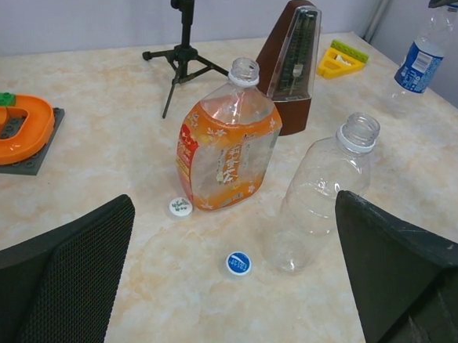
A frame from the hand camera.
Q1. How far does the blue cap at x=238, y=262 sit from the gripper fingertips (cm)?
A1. Around 25.2 centimetres.

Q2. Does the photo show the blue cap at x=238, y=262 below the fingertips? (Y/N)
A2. Y.

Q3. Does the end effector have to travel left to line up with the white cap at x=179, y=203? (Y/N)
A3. Y.

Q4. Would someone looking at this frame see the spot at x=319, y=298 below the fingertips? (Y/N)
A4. Y.

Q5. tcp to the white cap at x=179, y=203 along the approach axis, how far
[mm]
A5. Around 147 millimetres.

